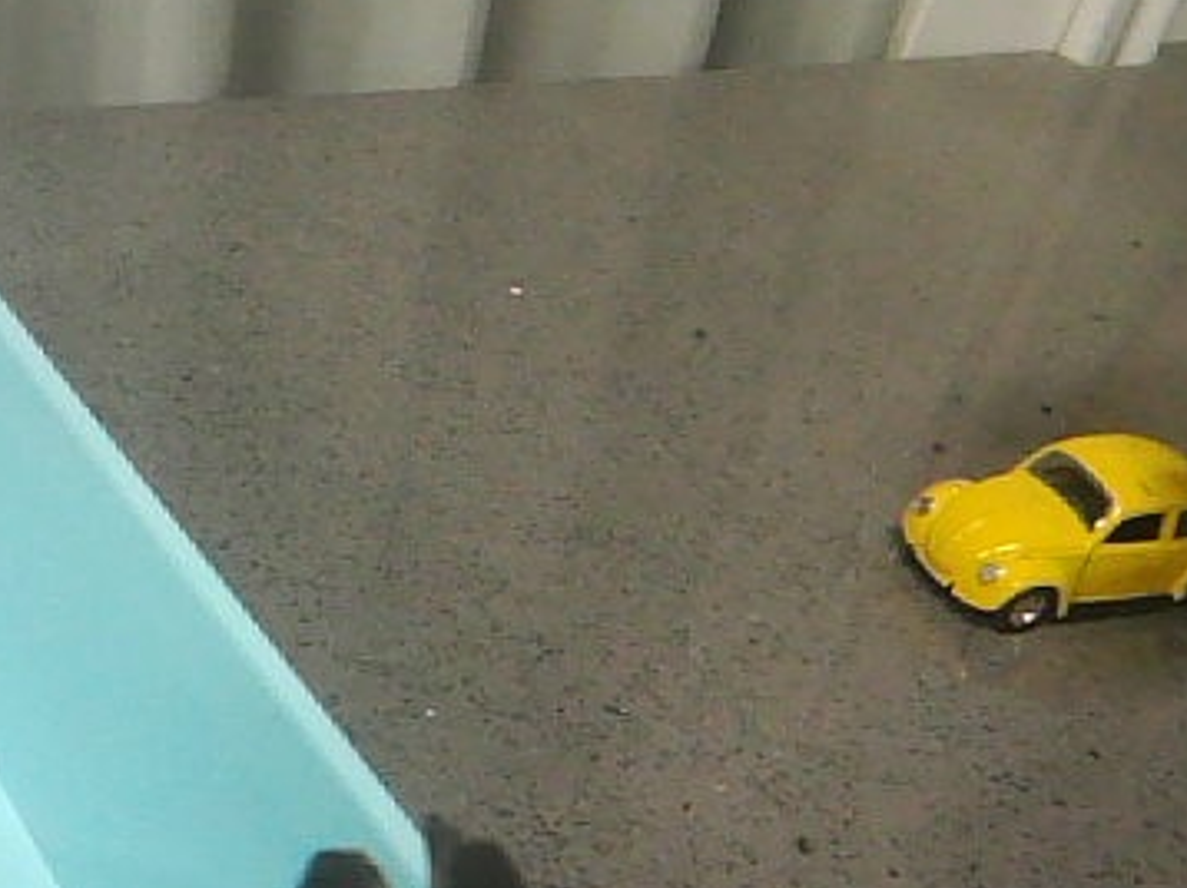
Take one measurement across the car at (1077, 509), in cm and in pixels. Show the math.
Physical span: about 4.9 cm
Edges: (1069, 440), (1088, 601)
Span in the image = sqrt((1088 - 1069)^2 + (601 - 440)^2) = 162 px
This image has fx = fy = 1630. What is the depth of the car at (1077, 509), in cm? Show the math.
Distance from the camera = focal length * physical span / span in the image = 1630 * 4.9 / 162 = 49.3 cm
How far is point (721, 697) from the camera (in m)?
0.416
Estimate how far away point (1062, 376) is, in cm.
59.8
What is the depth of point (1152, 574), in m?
0.471
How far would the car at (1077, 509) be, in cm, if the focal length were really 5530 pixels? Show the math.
Distance from the camera = focal length * physical span / span in the image = 5530 * 4.9 / 162 = 167.3 cm
